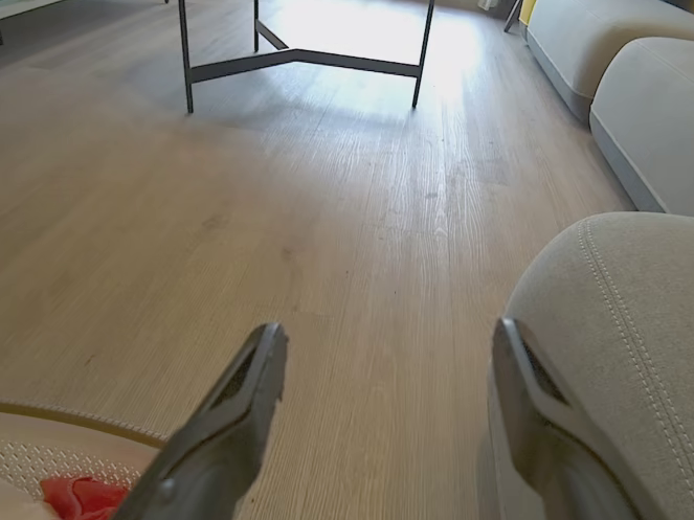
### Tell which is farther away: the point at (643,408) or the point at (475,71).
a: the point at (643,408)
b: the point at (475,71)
b

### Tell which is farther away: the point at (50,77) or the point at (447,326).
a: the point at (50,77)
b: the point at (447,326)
a

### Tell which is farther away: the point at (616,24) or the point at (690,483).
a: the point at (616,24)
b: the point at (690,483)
a

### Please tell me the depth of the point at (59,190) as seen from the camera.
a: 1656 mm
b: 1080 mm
b

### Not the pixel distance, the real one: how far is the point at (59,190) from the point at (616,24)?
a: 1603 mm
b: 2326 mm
a

